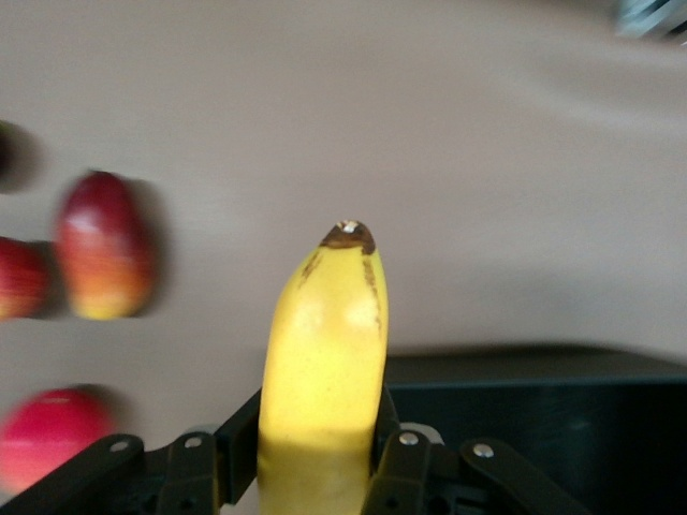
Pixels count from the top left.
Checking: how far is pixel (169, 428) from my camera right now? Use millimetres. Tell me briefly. The camera sees pixel (169, 428) at a depth of 380 millimetres.
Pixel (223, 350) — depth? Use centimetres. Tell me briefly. Pixel (223, 350) appears at a camera distance of 37.7 centimetres.
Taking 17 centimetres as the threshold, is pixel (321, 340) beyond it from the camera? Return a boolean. false
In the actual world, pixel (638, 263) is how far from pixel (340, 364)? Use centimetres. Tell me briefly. Taking depth into account, pixel (638, 263) and pixel (340, 364) are 37.1 centimetres apart.
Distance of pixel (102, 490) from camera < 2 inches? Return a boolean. false
